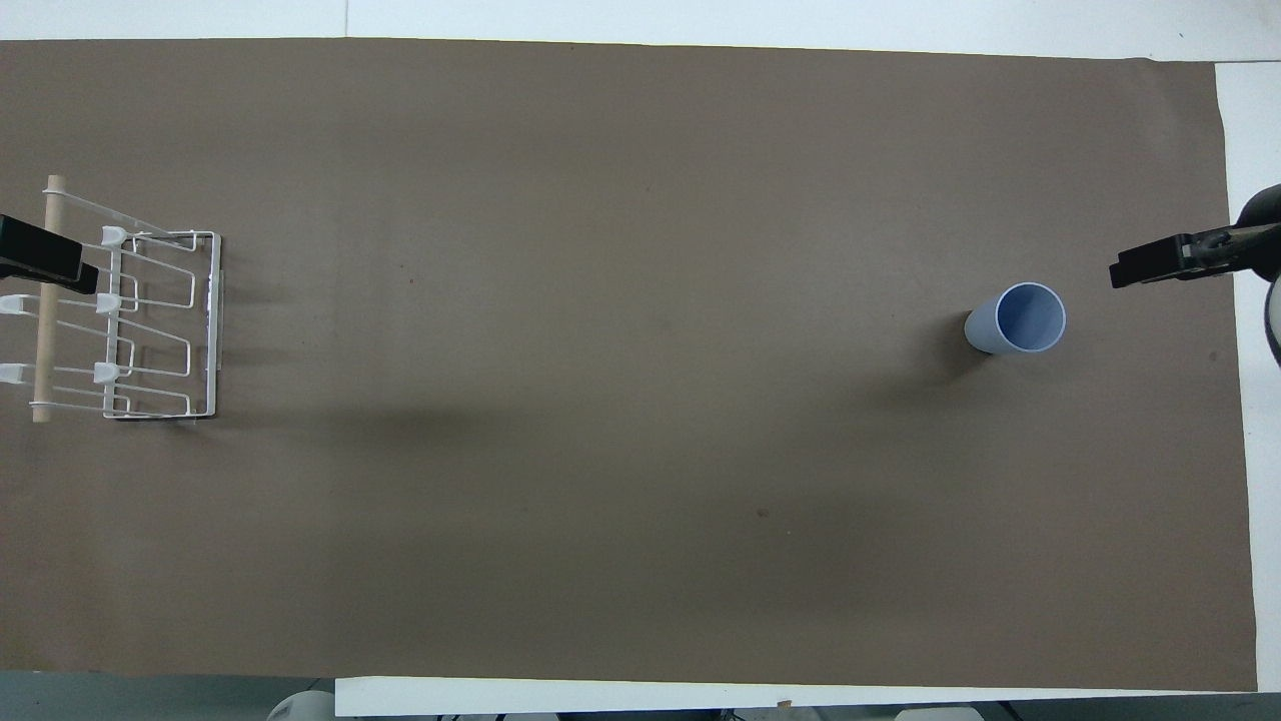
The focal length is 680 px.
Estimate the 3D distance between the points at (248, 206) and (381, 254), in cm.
18.2
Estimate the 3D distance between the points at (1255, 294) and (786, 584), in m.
0.698
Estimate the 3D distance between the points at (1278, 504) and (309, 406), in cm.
120.5
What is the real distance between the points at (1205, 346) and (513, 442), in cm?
86.9
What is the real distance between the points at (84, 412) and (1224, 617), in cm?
141.5
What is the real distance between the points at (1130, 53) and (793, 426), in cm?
66.0
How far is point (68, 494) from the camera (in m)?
0.834
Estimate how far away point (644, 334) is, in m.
0.853
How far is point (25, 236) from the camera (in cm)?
44.1
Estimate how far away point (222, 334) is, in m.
0.848
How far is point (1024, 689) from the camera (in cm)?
81.7
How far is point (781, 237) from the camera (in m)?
0.872
